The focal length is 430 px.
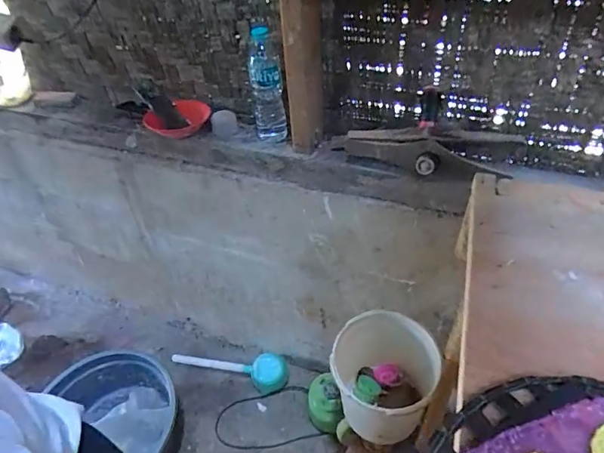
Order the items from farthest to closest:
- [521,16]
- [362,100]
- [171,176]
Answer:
[171,176] > [362,100] > [521,16]

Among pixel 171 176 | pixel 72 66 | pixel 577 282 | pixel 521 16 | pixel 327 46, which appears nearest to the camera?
pixel 577 282

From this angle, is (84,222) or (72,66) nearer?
(72,66)

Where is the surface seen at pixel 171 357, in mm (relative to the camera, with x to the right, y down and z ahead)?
(-448, 450, 1480)

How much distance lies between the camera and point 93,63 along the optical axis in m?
1.183

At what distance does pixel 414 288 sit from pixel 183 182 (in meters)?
0.609

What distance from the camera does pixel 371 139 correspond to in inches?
32.57

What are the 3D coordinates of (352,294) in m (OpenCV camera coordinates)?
(0.125, 0.165, 1.053)

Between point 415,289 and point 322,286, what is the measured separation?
24.8 centimetres

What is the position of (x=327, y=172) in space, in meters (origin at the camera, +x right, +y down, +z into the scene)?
(0.053, -0.112, 0.895)

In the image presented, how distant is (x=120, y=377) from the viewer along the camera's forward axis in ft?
4.414

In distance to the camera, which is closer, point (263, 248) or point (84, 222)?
point (263, 248)

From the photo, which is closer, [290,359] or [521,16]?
[521,16]

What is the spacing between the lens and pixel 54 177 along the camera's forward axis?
4.143 feet

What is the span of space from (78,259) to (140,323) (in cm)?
32.3

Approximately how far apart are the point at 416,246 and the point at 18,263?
1647 mm

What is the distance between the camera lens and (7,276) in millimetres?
1829

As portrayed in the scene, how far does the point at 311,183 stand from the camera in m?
0.920

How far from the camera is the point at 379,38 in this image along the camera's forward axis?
2.526 ft

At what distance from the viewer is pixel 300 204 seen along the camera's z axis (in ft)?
3.156

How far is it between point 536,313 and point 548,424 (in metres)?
0.129

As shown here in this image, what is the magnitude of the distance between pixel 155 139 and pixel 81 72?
1.228 feet

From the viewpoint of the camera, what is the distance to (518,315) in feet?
1.531
